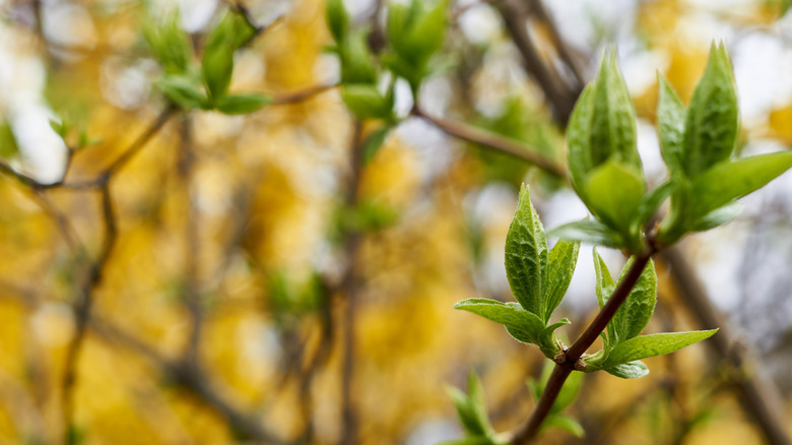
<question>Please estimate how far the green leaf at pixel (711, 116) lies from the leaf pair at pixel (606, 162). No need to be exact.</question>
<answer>I'd say 2cm.</answer>
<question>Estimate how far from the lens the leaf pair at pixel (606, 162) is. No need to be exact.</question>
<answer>Looks like 13cm.</answer>
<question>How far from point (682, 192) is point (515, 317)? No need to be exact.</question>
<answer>I get 3cm.</answer>
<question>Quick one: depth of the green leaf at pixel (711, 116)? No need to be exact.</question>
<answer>Around 13cm.</answer>
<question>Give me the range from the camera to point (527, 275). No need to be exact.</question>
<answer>Somewhere near 14cm.</answer>
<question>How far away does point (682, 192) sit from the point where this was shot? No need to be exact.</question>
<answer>That's 13cm.</answer>
